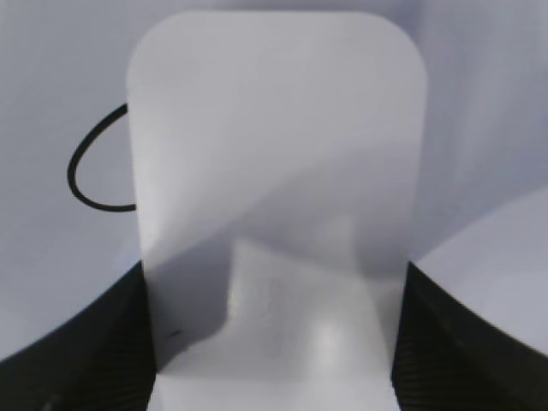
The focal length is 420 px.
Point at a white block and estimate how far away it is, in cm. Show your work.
Position in the image: (274, 171)
Edge pixels: (136, 211), (411, 211)
Apparent span = 411 - 136 = 275 px
Actual span ≈ 5.9 cm
Depth = focal length * actual span / apparent span = 420 * 5.9 / 275 = 9.0 cm
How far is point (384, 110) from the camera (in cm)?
8.4
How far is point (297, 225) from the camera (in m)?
0.09
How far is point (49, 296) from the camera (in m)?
0.15
